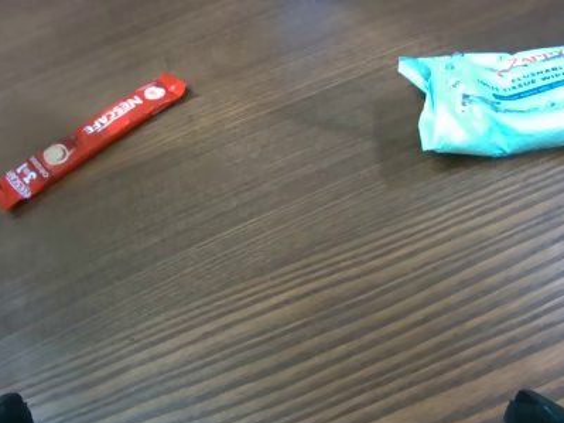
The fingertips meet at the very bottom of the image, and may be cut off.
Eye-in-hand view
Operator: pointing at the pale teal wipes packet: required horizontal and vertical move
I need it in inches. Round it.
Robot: right by 6 inches / up by 1 inch
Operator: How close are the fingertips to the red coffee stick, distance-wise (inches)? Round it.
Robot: 11 inches
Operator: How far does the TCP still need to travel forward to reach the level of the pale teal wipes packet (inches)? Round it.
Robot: 8 inches
